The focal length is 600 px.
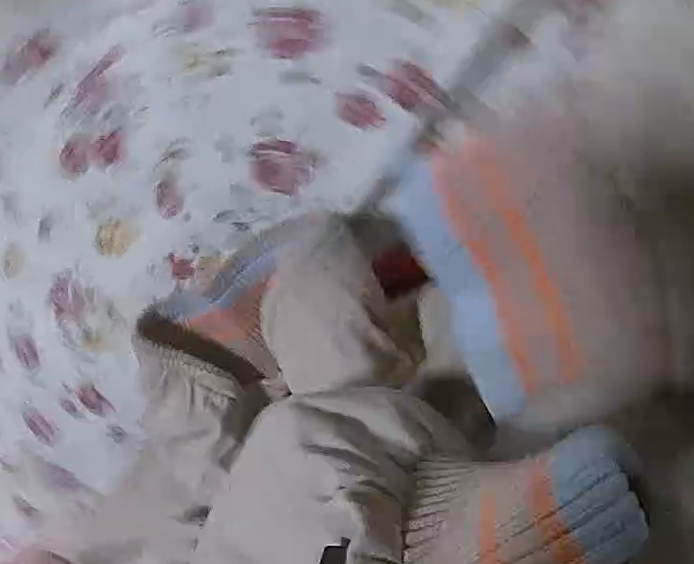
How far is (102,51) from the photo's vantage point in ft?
0.926

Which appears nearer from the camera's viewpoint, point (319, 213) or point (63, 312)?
point (319, 213)

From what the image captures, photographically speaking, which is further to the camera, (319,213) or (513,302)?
(319,213)

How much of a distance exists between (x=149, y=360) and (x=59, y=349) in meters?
0.096

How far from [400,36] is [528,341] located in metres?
0.154

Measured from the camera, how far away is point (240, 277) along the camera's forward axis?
26.4cm

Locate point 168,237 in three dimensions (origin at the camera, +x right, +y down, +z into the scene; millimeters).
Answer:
(-87, -24, 282)

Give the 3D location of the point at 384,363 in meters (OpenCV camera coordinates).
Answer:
(0.012, 0.026, 0.188)

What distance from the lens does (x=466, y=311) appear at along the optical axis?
12.5 centimetres

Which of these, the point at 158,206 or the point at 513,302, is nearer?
the point at 513,302

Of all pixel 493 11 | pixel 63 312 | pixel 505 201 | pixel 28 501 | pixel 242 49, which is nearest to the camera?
pixel 505 201

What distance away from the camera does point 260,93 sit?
24.9cm

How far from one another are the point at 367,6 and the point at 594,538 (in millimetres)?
215

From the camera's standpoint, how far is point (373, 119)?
0.778 feet

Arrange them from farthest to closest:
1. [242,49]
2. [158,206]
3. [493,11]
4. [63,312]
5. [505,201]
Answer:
[63,312]
[158,206]
[242,49]
[493,11]
[505,201]

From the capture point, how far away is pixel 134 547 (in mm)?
280

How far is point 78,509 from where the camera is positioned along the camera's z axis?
39.0 centimetres

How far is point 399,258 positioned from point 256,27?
0.121m

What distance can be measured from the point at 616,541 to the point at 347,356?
0.125m

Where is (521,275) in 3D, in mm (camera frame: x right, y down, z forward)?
(35, -2, 117)

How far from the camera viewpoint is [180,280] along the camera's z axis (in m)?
0.287

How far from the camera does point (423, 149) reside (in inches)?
9.32

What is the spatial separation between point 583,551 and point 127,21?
0.305 metres
